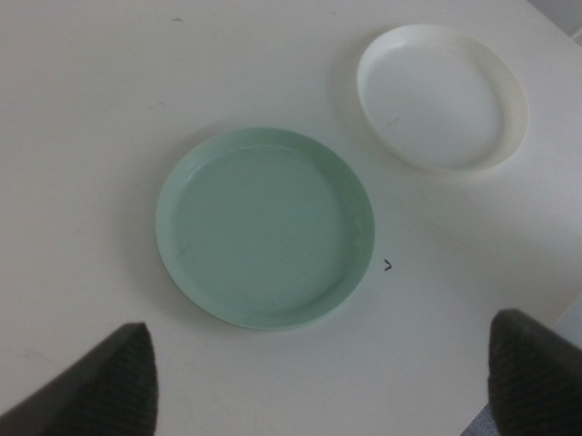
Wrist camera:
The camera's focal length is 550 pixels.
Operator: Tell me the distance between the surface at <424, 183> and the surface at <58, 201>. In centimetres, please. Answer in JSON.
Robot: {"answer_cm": 34.3}
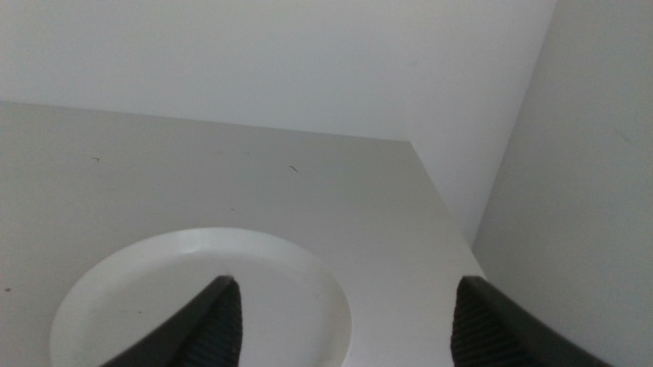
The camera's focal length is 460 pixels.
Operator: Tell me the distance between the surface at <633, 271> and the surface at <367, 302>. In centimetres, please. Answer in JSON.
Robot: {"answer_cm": 26.9}
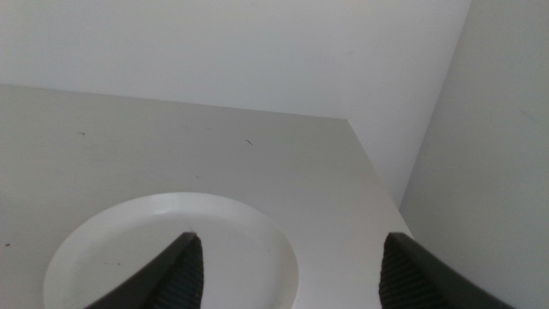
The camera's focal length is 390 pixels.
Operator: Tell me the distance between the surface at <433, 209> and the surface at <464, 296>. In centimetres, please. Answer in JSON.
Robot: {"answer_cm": 61.0}
